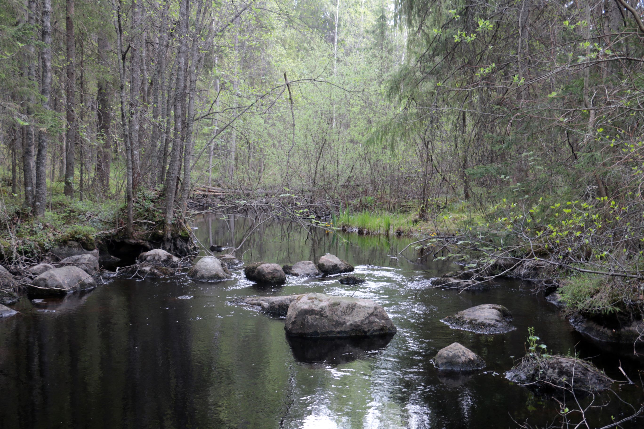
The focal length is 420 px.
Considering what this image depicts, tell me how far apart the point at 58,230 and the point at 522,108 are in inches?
396

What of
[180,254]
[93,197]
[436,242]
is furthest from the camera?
[93,197]

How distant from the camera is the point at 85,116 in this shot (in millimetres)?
16156

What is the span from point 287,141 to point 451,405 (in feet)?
54.1

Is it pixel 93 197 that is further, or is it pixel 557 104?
pixel 93 197

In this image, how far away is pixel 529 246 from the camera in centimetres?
730

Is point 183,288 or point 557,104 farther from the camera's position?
point 183,288

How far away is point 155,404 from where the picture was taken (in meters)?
4.02

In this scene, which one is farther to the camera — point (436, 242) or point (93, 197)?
point (93, 197)

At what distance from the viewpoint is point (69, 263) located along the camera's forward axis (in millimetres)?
9078

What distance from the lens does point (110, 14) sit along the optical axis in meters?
12.8

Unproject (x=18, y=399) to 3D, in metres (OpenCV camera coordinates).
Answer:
(-2.94, 1.79, 4.03)

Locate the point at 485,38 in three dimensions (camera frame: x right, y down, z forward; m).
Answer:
(3.31, -3.58, 8.45)

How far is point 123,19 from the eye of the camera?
1287 centimetres

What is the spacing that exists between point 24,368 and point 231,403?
8.27 ft

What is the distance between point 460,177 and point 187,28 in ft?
25.6

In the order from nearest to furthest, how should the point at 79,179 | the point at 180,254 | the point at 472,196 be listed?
the point at 472,196 < the point at 180,254 < the point at 79,179

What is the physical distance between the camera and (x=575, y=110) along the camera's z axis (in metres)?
5.20

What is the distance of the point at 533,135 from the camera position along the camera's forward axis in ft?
23.1

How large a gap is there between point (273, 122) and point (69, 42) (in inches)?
392

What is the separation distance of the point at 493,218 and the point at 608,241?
7.72ft

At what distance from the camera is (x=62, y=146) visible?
1381 centimetres

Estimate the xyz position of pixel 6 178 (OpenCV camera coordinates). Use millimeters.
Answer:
(-12700, -1434, 16766)
